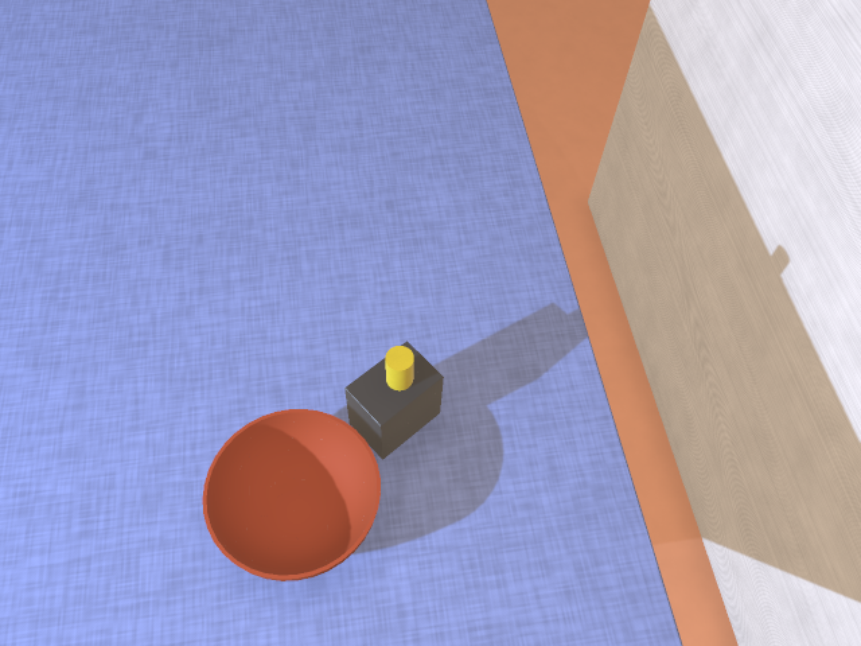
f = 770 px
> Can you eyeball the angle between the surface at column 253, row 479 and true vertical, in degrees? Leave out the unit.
49
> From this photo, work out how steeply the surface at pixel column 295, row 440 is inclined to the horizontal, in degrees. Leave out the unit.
53
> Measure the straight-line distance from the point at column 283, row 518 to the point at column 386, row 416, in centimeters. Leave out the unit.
12.4
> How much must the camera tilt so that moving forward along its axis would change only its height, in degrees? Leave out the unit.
32
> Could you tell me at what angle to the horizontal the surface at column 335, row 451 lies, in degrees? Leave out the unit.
52
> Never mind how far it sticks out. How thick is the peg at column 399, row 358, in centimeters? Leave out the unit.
2.2
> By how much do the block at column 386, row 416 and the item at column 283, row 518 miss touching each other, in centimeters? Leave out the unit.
1.2
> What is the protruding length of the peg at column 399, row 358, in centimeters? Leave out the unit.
3.4
